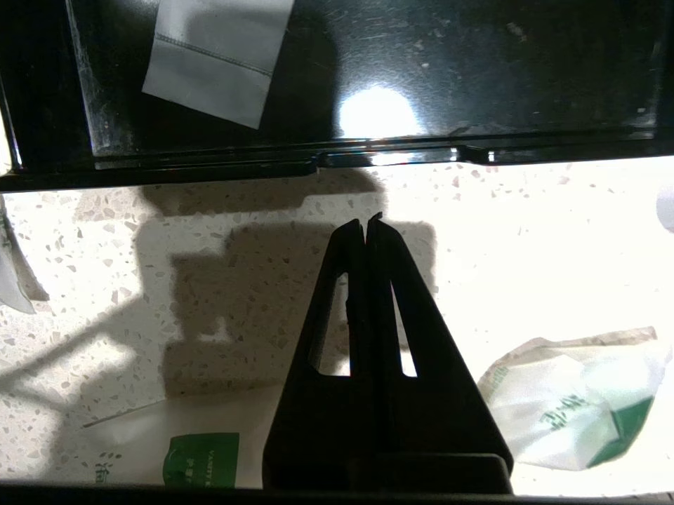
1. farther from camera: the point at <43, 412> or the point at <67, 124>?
My answer is the point at <43, 412>.
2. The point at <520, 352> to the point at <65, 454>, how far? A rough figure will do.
It comes to 20 centimeters.
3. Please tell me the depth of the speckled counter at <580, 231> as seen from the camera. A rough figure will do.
Around 19 centimeters.
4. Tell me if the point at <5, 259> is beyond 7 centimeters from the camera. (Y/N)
Y
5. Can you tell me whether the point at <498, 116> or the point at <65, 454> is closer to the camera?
The nearer one is the point at <498, 116>.
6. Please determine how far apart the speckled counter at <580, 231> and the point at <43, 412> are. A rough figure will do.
Somewhere around 24 centimeters.
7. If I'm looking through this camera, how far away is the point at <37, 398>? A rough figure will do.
The point at <37, 398> sits about 19 centimeters away.
